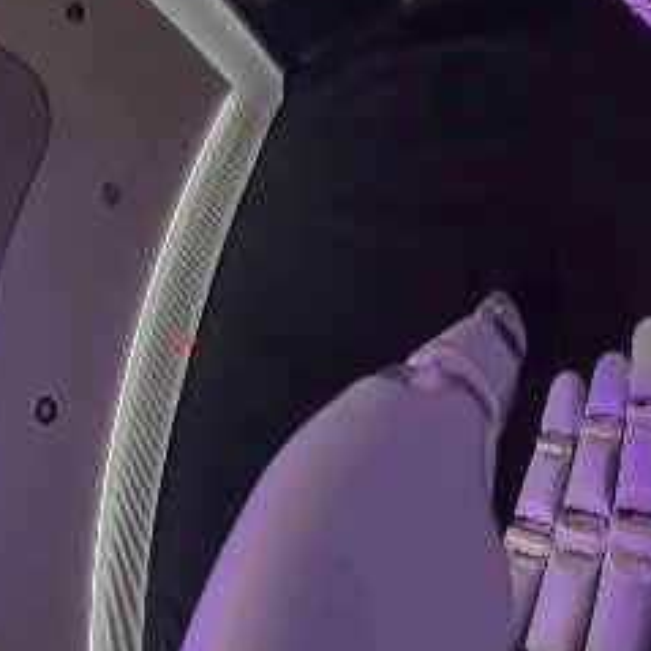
Where along the depth axis is the spot at pixel (x=281, y=230), counting from the camera? Tell me briefly.
Answer:
115.3 cm.
Tell me whether the spot at pixel (x=322, y=47) is closer to the camera than the spot at pixel (x=143, y=336). Reply YES or NO.
Answer:
NO
I want to know how far the spot at pixel (x=164, y=562) is from the spot at pixel (x=143, y=336). Tell me briefly.
Answer:
About 56.1 cm.
Farther one, the spot at pixel (x=251, y=64) or the spot at pixel (x=140, y=369)? Answer in a sentence.
Answer:
I think the spot at pixel (x=251, y=64).
What's the range from the camera to the spot at pixel (x=268, y=273)? Answer in a sentence.
Answer:
That's 110.8 cm.
How far is the spot at pixel (x=251, y=64) located from the spot at pixel (x=281, y=230)? Answer in a sentence.
Answer:
I'd say 71.9 cm.
